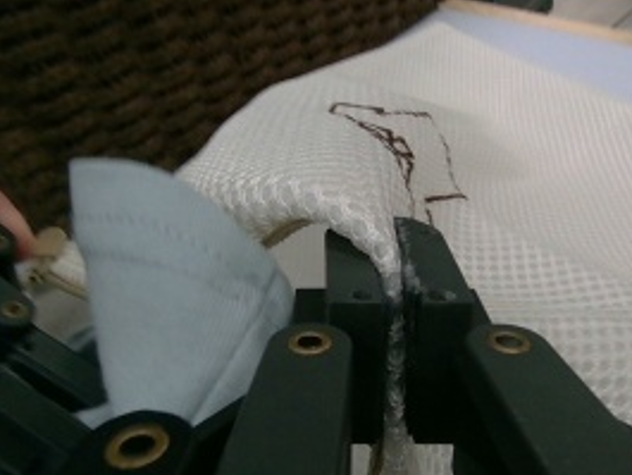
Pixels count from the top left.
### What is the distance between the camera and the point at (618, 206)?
23.8 centimetres

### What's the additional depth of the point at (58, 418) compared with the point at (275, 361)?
4.1 centimetres

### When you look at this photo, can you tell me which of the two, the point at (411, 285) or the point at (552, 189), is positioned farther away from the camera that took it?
the point at (552, 189)

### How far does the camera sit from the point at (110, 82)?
24.4 centimetres

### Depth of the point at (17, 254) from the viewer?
15.4 centimetres

